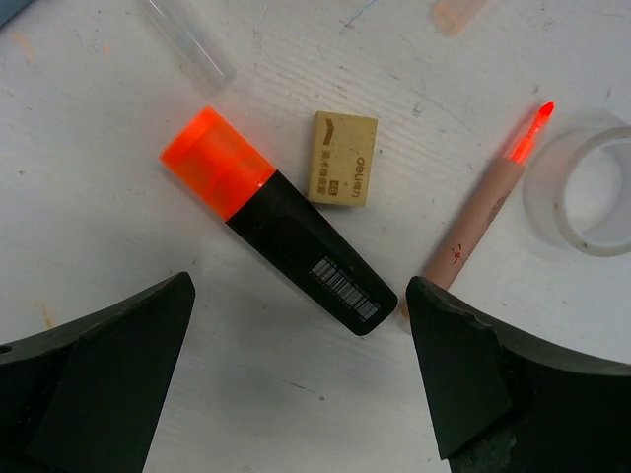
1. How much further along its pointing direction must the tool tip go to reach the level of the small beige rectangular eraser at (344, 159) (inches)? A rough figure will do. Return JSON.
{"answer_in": 1}
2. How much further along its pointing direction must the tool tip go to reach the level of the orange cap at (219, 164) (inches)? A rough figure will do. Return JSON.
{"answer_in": 1}
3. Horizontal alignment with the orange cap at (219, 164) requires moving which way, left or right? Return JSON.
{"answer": "left"}
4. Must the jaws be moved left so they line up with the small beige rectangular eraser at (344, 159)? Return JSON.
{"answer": false}
